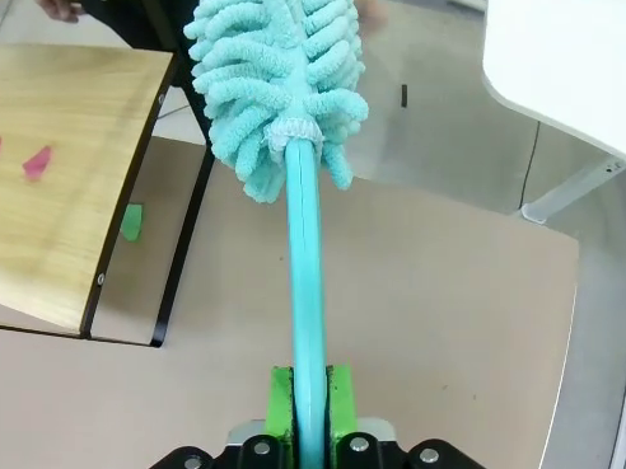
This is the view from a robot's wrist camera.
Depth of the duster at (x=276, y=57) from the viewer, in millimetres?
Roughly 144 millimetres
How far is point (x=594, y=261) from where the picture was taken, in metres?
Roughly 1.353 metres
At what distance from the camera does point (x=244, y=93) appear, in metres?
Roughly 0.143 metres
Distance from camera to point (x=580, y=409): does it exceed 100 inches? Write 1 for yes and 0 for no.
0
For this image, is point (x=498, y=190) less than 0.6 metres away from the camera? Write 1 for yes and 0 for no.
0
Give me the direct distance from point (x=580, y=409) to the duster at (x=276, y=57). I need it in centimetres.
Roughly 152.5 centimetres
